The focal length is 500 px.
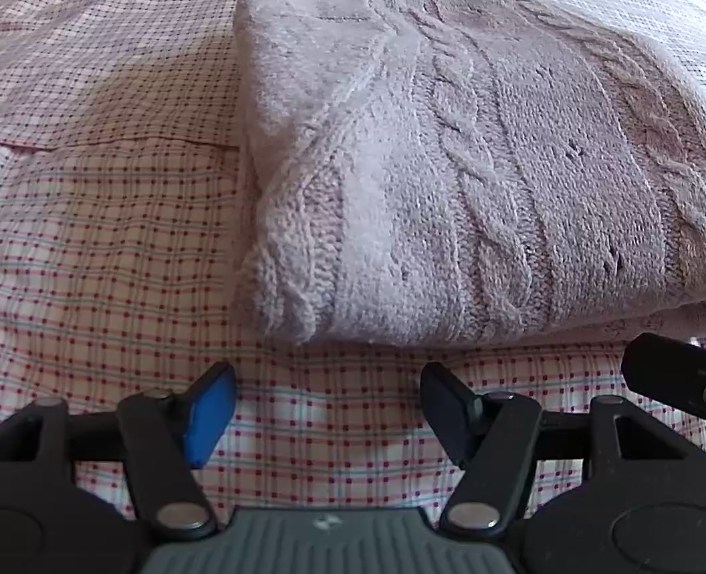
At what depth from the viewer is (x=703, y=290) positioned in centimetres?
13.7

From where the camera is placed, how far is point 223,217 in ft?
0.621

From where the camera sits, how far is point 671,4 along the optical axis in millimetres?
446

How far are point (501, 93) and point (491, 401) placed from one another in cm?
12.1

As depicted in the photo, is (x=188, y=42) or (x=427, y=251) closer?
(x=427, y=251)

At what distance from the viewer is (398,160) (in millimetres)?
138

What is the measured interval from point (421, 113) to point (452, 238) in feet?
0.163

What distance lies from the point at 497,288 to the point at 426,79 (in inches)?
3.35

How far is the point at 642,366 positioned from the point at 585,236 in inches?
1.72

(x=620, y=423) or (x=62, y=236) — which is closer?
(x=620, y=423)

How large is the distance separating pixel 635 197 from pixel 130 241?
0.183 meters

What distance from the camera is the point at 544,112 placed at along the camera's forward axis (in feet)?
0.540

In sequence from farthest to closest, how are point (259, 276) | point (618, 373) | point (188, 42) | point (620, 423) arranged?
1. point (188, 42)
2. point (618, 373)
3. point (259, 276)
4. point (620, 423)

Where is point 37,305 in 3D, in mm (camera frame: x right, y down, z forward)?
(-117, 9, 158)

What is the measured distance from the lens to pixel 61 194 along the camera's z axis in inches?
7.47

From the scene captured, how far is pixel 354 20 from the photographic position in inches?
7.88

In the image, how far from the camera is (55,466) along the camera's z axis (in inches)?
2.49

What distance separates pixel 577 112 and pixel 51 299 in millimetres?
209

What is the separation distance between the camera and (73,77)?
241mm

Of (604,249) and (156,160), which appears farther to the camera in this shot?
(156,160)

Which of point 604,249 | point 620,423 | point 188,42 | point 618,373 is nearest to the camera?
point 620,423

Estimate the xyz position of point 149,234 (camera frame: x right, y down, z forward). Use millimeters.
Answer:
(-79, -20, 182)

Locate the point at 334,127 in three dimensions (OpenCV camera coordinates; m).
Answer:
(-0.005, -0.046, 0.138)
